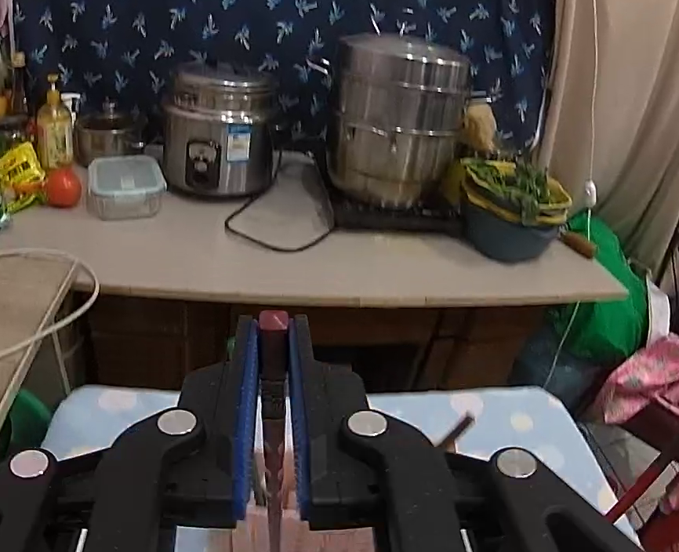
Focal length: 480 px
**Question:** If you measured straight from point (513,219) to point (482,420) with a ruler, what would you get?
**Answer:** Close to 40.8 centimeters.

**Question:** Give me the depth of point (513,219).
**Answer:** Maybe 86.2 centimeters.

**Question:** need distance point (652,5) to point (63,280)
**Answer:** Around 151.9 centimeters.

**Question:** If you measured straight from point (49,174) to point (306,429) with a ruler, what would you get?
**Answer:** ~96.9 centimeters

